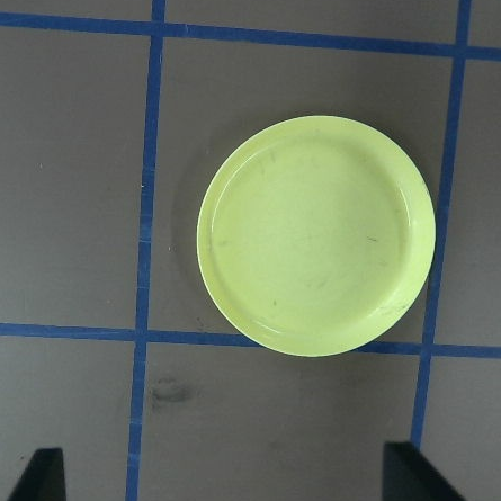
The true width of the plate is 19 centimeters.
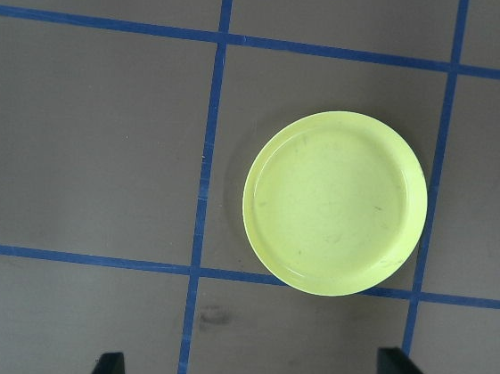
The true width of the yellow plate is 19 centimeters.
